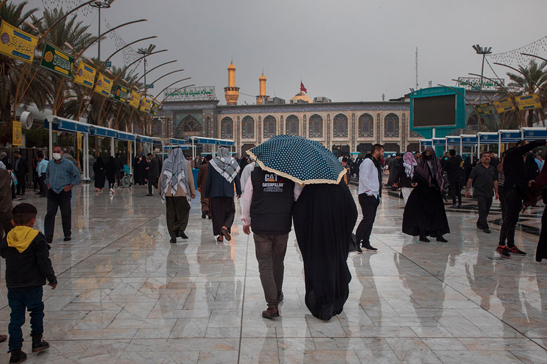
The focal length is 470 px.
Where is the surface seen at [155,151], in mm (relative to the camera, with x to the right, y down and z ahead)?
(-11822, -3009, 47406)

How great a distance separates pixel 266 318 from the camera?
13.3 feet

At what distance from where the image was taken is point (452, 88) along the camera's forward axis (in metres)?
30.9

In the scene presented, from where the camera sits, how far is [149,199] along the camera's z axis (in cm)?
1586

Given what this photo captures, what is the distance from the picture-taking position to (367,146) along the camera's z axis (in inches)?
1629

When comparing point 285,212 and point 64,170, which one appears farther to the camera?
point 64,170

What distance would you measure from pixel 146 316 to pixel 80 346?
0.70 meters

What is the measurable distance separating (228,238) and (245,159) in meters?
17.6

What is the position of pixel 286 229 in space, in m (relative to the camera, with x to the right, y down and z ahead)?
(0.11, 0.41, 4.09)

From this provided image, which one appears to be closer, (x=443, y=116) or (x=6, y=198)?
(x=6, y=198)

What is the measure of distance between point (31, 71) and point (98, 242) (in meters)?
16.7

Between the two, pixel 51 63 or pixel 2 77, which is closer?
pixel 51 63

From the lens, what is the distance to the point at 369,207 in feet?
23.0

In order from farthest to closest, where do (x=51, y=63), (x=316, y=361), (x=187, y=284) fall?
1. (x=51, y=63)
2. (x=187, y=284)
3. (x=316, y=361)

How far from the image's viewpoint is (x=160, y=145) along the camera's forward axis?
48.5 m

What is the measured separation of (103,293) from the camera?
477 centimetres

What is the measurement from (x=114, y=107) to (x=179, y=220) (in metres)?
28.5

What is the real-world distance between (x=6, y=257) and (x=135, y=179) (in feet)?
70.2

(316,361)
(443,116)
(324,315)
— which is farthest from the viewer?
(443,116)

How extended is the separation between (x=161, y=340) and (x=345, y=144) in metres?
52.5

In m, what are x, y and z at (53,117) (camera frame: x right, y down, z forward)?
(-7.77, -2.29, 16.77)

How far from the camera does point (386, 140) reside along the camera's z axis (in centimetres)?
5409

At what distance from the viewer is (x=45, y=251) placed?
3.38 metres
